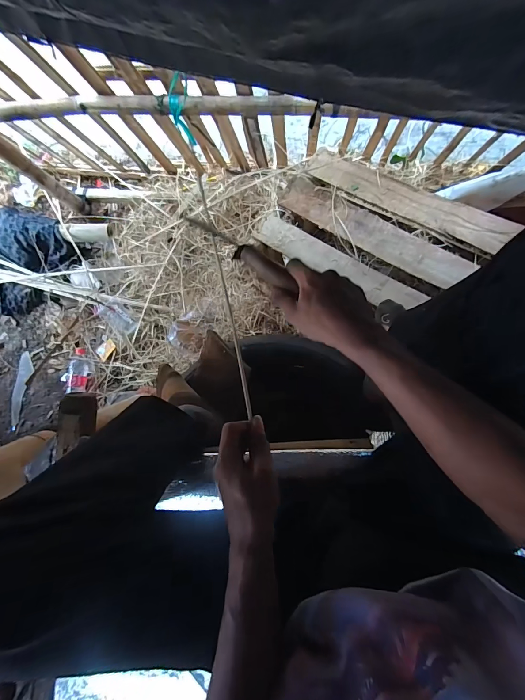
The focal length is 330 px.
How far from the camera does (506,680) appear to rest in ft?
0.660

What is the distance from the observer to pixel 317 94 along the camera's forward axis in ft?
1.766

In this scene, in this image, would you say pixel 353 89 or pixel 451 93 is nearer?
pixel 451 93

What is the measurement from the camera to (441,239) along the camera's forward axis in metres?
0.762

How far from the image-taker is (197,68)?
549 mm

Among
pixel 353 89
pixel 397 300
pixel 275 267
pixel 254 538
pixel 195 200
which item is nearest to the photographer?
pixel 254 538

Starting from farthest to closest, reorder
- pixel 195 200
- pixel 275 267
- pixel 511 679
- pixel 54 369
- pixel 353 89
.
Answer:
1. pixel 54 369
2. pixel 195 200
3. pixel 353 89
4. pixel 275 267
5. pixel 511 679

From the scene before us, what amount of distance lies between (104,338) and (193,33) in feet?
3.379

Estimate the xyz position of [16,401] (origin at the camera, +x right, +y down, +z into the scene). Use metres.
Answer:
(-0.910, 0.189, 1.231)

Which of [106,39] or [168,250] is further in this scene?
[168,250]

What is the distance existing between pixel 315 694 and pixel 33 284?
1.374 metres

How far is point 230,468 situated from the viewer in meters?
0.344

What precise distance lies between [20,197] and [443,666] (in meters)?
1.657

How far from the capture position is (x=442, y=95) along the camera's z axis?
0.446 meters

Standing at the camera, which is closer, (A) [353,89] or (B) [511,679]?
(B) [511,679]

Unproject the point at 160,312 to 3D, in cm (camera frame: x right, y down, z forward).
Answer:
(-35.3, -12.9, 115.4)

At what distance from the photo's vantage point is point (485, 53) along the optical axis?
355 millimetres

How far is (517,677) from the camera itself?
0.200m

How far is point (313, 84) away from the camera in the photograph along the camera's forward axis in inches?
20.51

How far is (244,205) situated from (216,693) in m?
1.085

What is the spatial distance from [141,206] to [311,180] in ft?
1.994

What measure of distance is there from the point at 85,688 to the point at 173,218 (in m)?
1.166

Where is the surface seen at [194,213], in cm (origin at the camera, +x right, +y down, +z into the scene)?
(-22.4, -45.0, 109.5)
